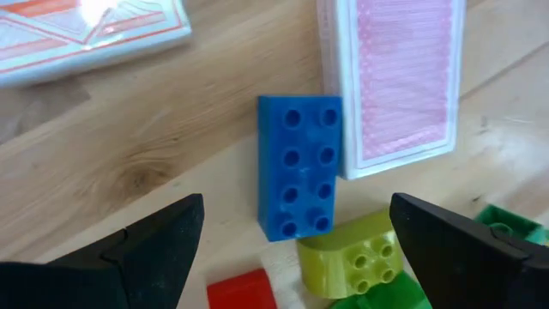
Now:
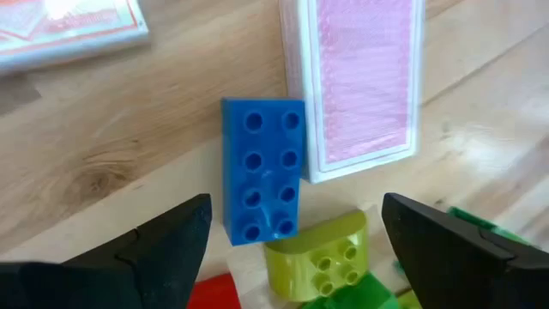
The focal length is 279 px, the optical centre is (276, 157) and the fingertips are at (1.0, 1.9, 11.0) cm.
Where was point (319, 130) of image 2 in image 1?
[357, 126]
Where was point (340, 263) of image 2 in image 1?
[375, 261]
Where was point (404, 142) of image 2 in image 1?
[442, 138]
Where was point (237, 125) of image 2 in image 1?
[275, 122]
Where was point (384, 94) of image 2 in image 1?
[422, 89]
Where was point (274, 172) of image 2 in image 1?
[312, 168]
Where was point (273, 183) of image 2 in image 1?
[309, 179]
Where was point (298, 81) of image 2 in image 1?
[336, 76]
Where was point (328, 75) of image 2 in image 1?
[366, 71]
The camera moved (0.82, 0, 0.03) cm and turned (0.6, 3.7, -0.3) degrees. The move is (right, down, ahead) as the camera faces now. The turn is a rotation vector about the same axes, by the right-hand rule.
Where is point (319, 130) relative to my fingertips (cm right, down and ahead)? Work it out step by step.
In image 1: (357, 126)
Lens distortion: small
With the camera's turn undone = (357, 126) rotated by (-0.6, -3.7, 0.3) degrees = (338, 130)
Disparity in x = 338 - 319 = 19 px
Pixels from centre = 338 - 276 = 62 px
Depth = (focal length × move right - pixels from centre × move ahead) / disparity = (279 × 0.82 - 62 × 0.03) / 19 = (228.78 - 1.86) / 19 = 226.92 / 19 = 11.9 cm
Right of the camera = (x - centre x) × depth / focal length = (319 - 276) × 11.9 / 279 = 1.8 cm
Down from the camera = (y - centre y) × depth / focal length = (130 - 157) × 11.9 / 279 = -1.2 cm
From the fingertips = (right, down, depth) - fingertips = (1.8, -1.2, 11.9) - (1.0, 1.9, 11.0) = (0.8, -3.1, 0.9) cm
Between the fingers? no
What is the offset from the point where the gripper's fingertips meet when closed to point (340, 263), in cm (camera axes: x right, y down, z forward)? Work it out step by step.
In image 1: (375, 261)
Lens distortion: small, but the point shifts too little to triangulate reliably
Estimated depth ≈ 14.8 cm
Right of the camera = (x - centre x) × depth / focal length = (340 - 276) × 14.8 / 279 = 3.4 cm
Down from the camera = (y - centre y) × depth / focal length = (263 - 157) × 14.8 / 279 = 5.6 cm
From the fingertips = (right, down, depth) - fingertips = (3.4, 5.6, 14.8) - (1.0, 1.9, 11.0) = (2.4, 3.7, 3.8) cm
Between the fingers? no
